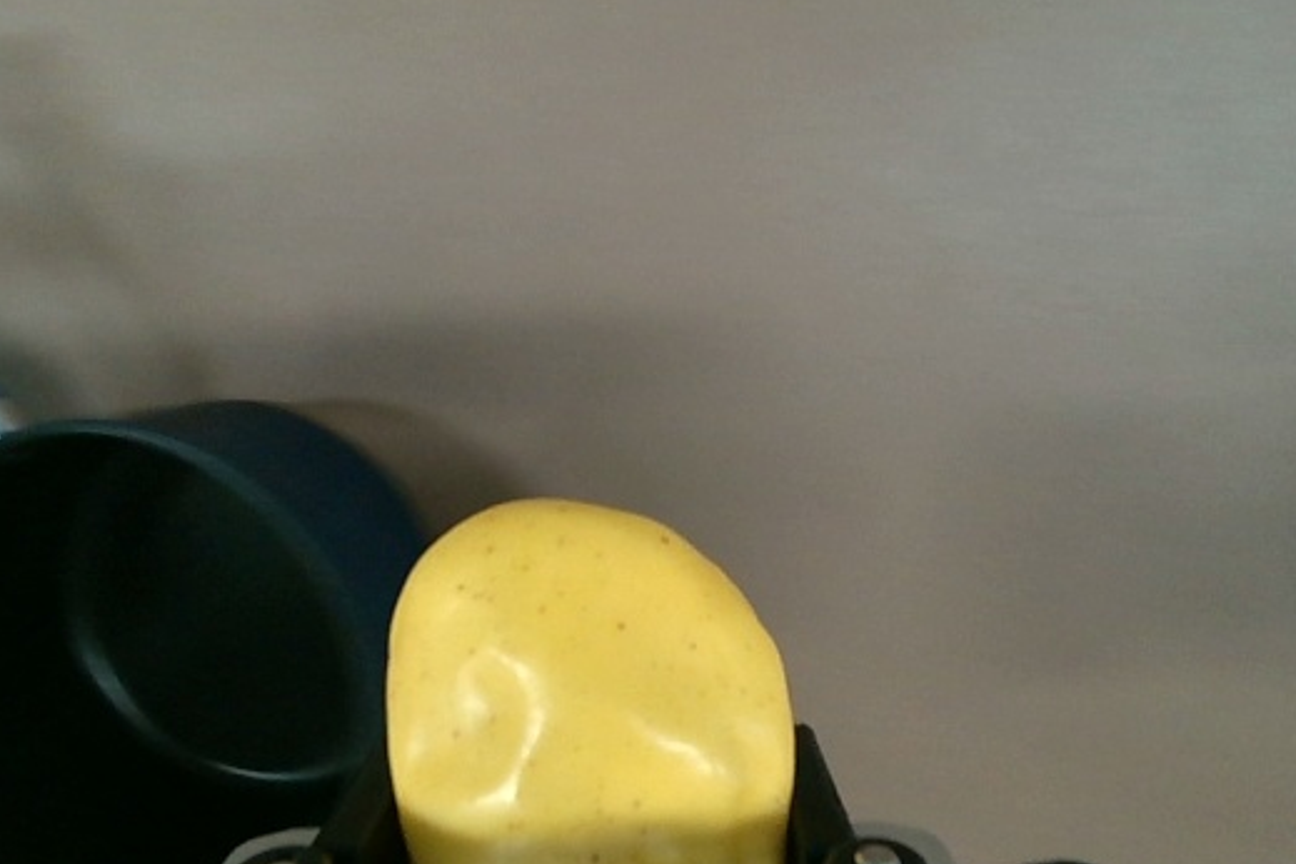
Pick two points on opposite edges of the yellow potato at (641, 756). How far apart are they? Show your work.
True size: about 5.5 cm
Opposite edges: (388, 756), (795, 756)
Size in the image = 795 - 388 = 407 px
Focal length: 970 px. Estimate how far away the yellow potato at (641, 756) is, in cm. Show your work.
Depth = focal length * true size / size in the image = 970 * 5.5 / 407 = 13.1 cm
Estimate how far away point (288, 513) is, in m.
0.273
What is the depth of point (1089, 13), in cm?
29.7
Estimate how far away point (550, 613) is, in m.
0.129
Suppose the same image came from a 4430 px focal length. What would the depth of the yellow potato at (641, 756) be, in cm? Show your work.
Depth = focal length * true size / size in the image = 4430 * 5.5 / 407 = 59.9 cm
